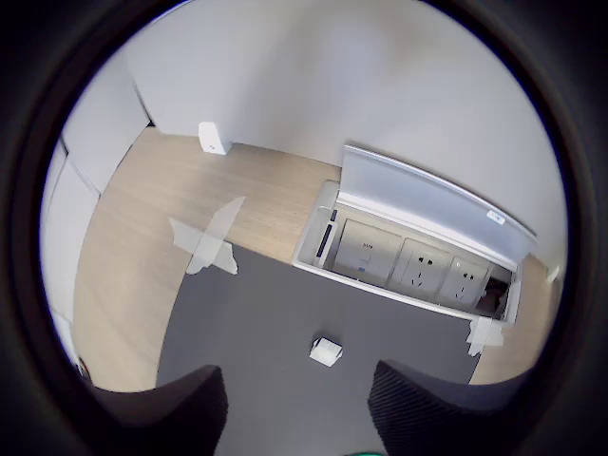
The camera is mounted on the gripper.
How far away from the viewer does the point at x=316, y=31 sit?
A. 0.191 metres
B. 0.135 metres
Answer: B
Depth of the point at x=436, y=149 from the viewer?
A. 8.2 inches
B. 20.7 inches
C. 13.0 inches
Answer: A
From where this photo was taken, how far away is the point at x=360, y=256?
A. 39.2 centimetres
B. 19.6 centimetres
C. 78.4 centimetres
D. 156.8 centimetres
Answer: A
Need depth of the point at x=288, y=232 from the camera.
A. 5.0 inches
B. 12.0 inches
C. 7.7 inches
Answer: B
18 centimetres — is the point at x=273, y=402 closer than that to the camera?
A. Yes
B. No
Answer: B
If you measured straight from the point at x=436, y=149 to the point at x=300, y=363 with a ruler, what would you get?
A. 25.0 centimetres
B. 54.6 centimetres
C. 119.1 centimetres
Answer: A
